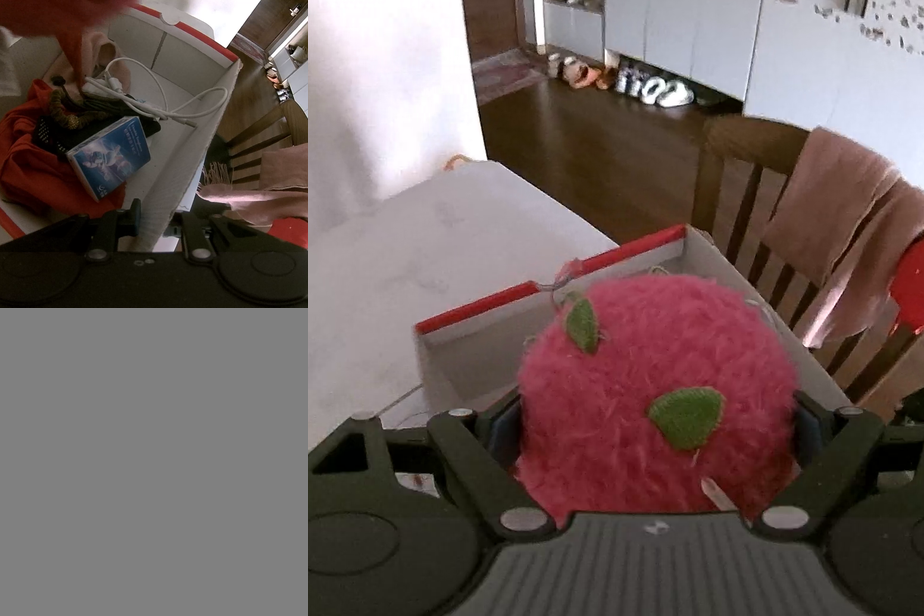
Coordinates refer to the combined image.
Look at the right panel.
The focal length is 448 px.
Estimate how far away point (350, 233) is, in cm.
45.8
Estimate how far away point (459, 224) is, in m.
0.475
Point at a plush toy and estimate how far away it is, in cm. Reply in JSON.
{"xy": [654, 409], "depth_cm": 10.7}
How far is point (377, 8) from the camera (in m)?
0.805
